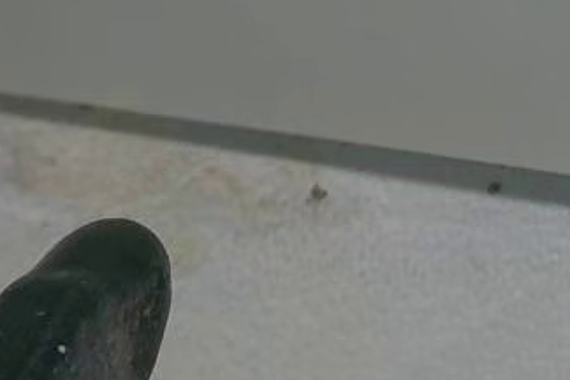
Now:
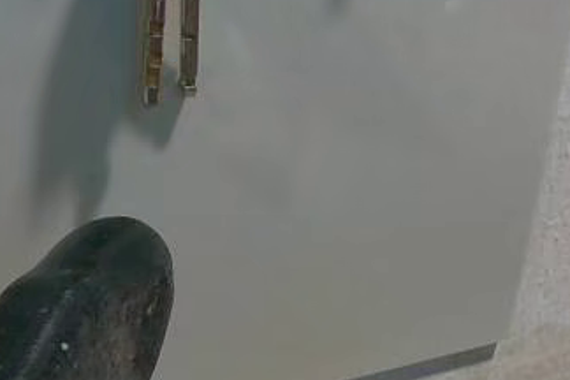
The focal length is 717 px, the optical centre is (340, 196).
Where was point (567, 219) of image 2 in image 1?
out of view
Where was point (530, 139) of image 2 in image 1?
out of view
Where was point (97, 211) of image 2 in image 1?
out of view
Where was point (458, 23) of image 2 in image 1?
out of view
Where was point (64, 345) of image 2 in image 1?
on the gripper
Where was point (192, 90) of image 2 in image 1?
out of view
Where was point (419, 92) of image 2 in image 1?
out of view
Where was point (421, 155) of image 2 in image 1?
out of view
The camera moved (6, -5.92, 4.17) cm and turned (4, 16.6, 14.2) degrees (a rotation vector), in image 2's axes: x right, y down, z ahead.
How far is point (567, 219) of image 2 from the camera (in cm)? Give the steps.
In image 1: out of view, so can't triangulate
Estimated depth ≈ 24.1 cm
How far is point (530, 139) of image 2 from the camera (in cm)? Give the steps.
In image 1: out of view, so can't triangulate
Estimated depth ≈ 21.7 cm
